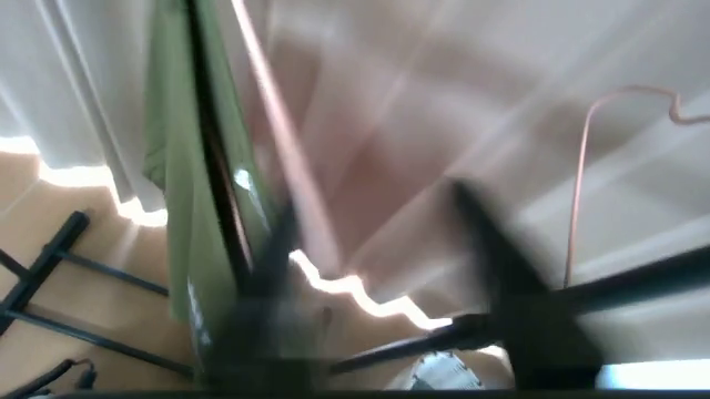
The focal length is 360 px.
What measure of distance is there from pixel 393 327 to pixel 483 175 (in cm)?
68.0

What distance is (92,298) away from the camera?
0.870 meters

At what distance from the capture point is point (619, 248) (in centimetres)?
72.0

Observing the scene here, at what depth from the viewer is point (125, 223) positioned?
95.5 centimetres

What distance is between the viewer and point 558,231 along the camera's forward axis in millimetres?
696

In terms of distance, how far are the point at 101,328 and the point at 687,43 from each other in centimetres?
115.4

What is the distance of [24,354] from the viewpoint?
796 millimetres

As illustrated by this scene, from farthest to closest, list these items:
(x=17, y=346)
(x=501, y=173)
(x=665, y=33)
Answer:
(x=17, y=346) → (x=501, y=173) → (x=665, y=33)

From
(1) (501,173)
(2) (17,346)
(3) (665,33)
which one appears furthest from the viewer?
(2) (17,346)

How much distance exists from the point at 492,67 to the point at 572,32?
80 mm

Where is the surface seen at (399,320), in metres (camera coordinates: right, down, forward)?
(0.151, 0.373, 1.119)

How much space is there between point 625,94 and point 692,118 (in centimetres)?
9.6

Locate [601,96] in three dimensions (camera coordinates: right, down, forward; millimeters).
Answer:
(295, -122, 421)

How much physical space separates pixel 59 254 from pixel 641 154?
1.200 m

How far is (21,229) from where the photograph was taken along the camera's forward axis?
0.870m

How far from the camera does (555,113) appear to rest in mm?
450

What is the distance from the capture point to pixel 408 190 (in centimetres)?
65.5

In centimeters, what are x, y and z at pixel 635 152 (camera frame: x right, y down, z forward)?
(39.1, -6.7, 49.2)

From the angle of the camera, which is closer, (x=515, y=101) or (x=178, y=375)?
(x=515, y=101)

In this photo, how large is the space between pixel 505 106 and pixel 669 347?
2.437 ft

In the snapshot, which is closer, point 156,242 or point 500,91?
point 500,91

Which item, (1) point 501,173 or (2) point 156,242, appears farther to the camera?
(2) point 156,242

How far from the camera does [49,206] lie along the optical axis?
90.9 centimetres
